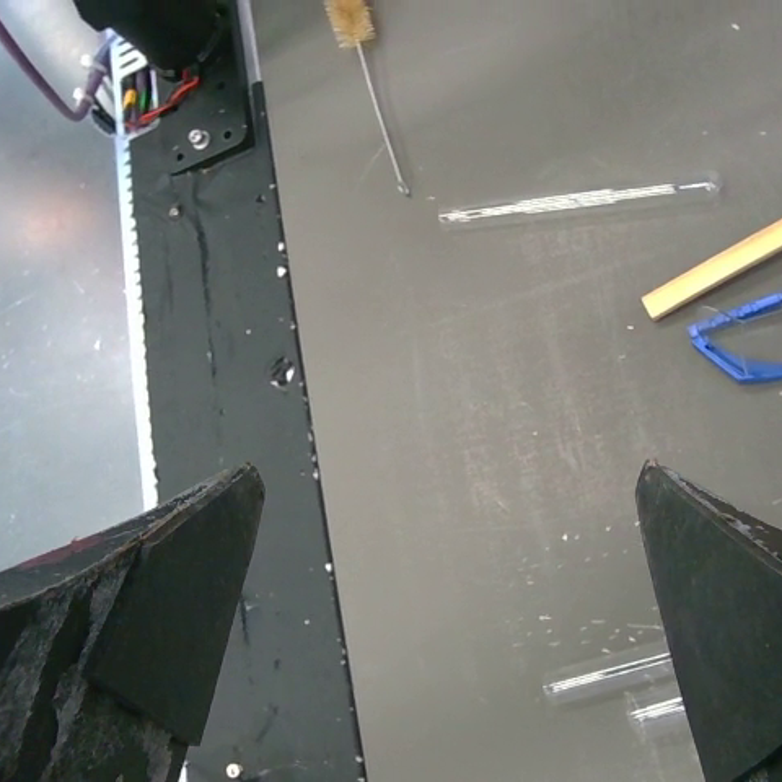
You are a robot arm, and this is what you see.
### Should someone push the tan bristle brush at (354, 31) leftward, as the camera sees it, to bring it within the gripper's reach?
no

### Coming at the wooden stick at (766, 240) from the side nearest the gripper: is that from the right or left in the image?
left

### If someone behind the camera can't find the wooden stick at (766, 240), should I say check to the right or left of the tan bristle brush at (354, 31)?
right

